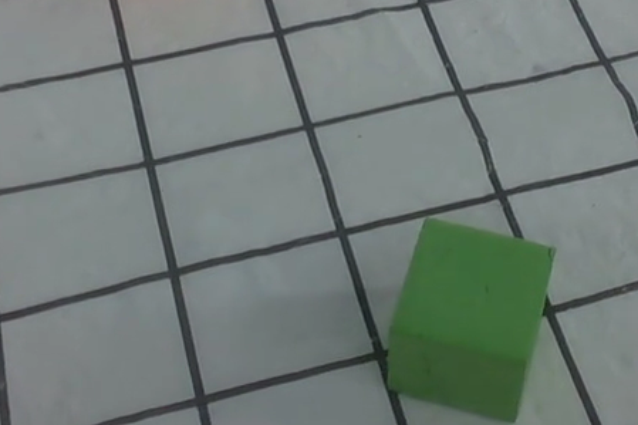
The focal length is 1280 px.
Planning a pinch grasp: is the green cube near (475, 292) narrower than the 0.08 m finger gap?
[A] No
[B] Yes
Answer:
B
